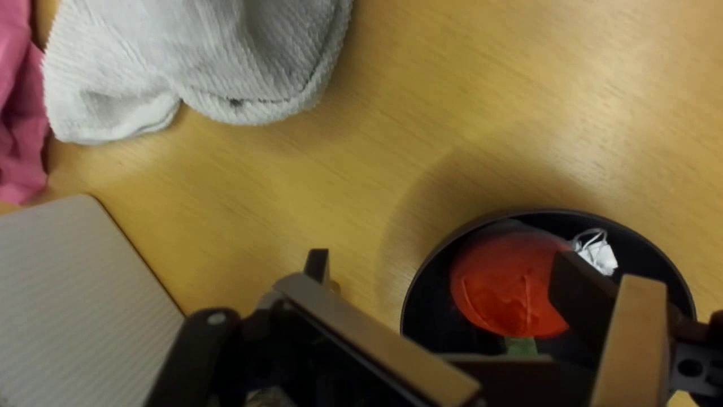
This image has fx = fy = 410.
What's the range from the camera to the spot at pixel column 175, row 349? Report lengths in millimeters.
Approx. 93 millimetres.
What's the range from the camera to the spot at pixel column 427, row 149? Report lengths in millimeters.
Approx. 298 millimetres.
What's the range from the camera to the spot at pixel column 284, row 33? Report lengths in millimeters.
Approx. 257 millimetres.
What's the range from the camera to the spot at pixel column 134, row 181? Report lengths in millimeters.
Approx. 360 millimetres.
